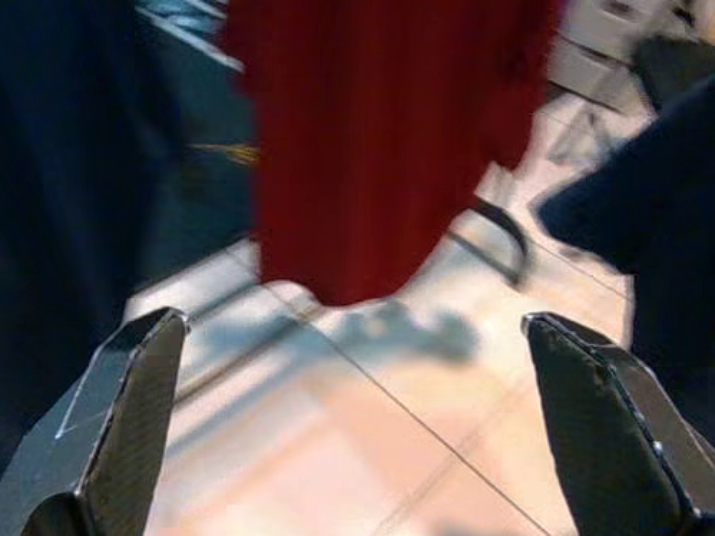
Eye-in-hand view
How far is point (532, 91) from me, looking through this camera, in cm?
78.2 cm.

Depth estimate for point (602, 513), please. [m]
About 0.084 m from the camera.

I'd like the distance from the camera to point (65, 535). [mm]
Roughly 65 mm.

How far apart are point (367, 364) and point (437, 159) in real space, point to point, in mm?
Roughly 423 mm in a straight line.

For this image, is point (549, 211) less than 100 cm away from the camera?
Yes.

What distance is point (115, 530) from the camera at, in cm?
Looks like 7.1 cm.

